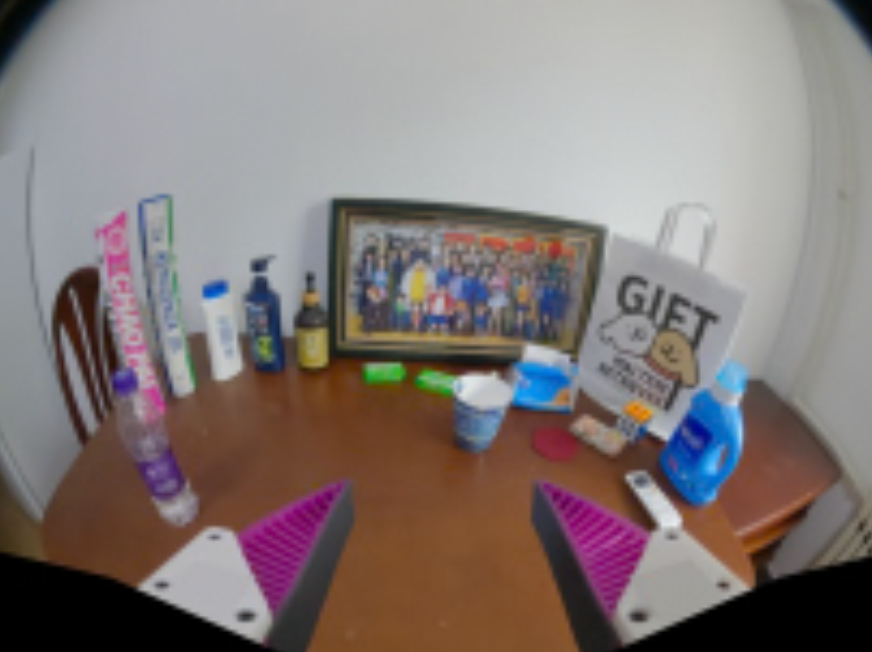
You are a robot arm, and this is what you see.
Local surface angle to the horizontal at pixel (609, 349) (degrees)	88 degrees
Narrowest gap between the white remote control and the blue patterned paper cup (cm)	23.1cm
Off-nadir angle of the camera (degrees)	65 degrees
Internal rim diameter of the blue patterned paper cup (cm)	8.7cm
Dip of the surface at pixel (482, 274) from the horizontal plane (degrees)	78 degrees
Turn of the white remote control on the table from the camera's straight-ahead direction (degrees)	15 degrees
